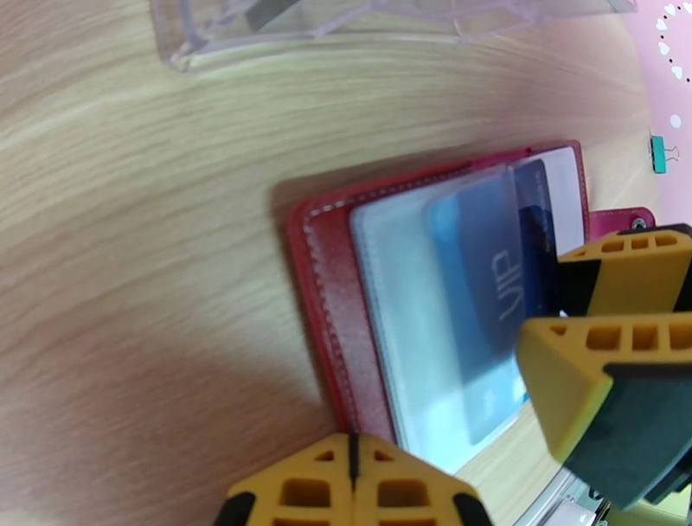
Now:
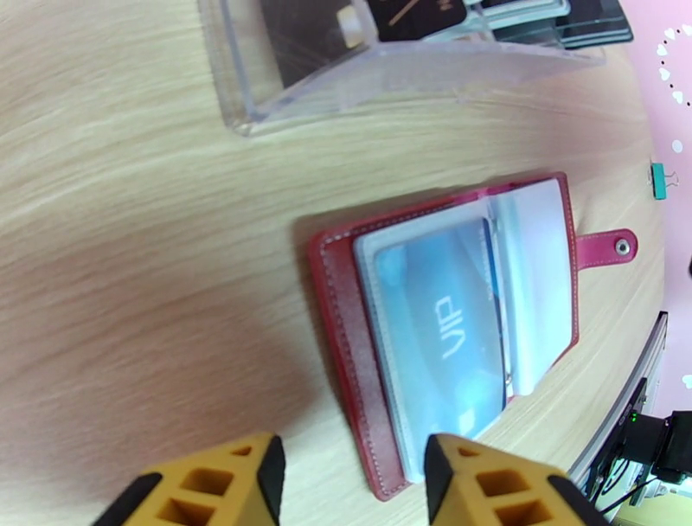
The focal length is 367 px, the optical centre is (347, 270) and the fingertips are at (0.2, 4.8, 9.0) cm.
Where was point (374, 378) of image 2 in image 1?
[375, 386]
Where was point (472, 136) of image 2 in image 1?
[479, 84]
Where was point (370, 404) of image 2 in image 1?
[368, 415]
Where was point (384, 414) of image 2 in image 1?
[386, 428]
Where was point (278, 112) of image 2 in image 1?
[223, 35]
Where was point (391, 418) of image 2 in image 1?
[395, 432]
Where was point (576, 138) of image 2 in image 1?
[581, 100]
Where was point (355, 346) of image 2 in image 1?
[350, 349]
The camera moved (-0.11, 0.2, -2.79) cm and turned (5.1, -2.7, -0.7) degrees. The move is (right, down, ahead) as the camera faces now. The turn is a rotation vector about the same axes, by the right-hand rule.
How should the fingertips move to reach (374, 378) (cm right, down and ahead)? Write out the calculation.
In image 1: (375, 386)
Lens distortion: small
With the camera's turn undone = (375, 386) rotated by (-5.1, 2.7, 0.7) degrees = (392, 424)
Parallax in y = 424 - 378 = 46 px
Pixels from centre = 424 - 270 = 154 px
Depth = (focal length * move down - pixels from centre * move ahead) / parallax = (367 * 0.2 - 154 * (-2.79)) / 46 = (73.4 - (-429.66)) / 46 = 503.06 / 46 = 10.9 cm
Right of the camera = (x - centre x) * depth / focal length = (374 - 347) * 10.9 / 367 = 0.8 cm
Down from the camera = (y - centre y) * depth / focal length = (378 - 270) * 10.9 / 367 = 3.2 cm
Offset = (right, down, depth) - fingertips = (0.8, 3.2, 10.9) - (0.2, 4.8, 9.0) = (0.6, -1.6, 1.9) cm
Would the fingertips close on that exact spot? no
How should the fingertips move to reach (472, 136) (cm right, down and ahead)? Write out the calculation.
In image 1: (479, 84)
Lens distortion: too large to triangulate
Estimated depth ≈ 13.8 cm
Right of the camera ≈ 5.2 cm
Down from the camera ≈ -5.6 cm
Offset = (right, down, depth) - fingertips = (5.2, -5.6, 13.8) - (0.2, 4.8, 9.0) = (5.0, -10.4, 4.8) cm
Would the fingertips close on that exact spot? no
